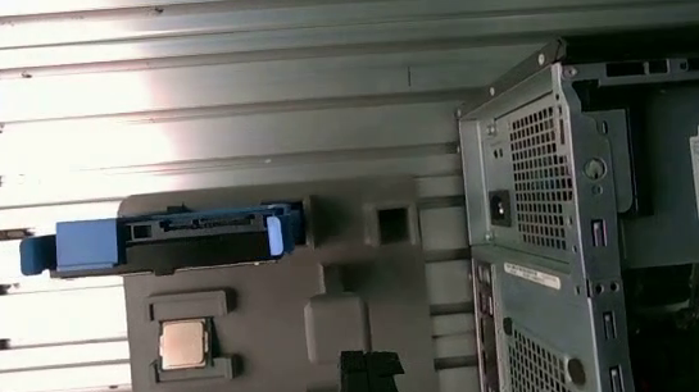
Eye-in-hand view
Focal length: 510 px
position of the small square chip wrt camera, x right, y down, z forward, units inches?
(-4.1, 4.5, 14.0)
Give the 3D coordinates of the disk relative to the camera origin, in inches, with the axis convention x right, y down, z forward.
(-2.7, 1.0, 8.7)
